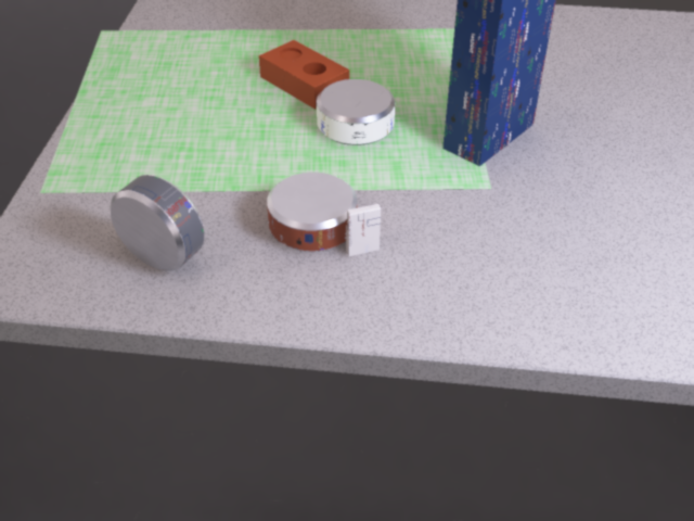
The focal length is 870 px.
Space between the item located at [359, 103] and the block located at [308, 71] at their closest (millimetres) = 11 mm
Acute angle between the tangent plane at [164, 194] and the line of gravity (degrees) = 69 degrees
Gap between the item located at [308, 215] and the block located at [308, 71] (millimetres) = 159 mm
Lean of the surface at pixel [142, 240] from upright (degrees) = 0 degrees
